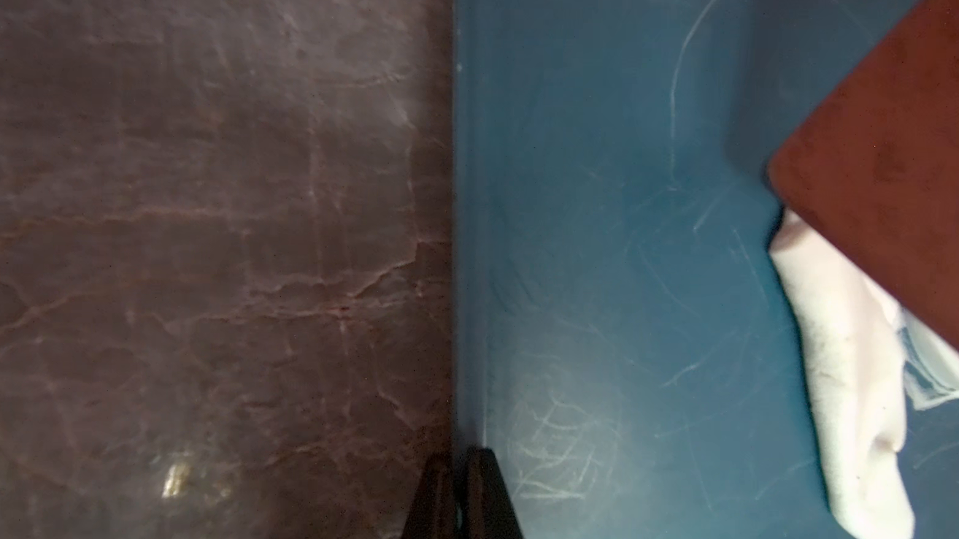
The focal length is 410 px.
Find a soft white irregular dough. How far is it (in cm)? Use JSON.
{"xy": [847, 314], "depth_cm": 10.6}
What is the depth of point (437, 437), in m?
0.099
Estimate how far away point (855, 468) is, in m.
0.111
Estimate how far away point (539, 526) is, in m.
0.101
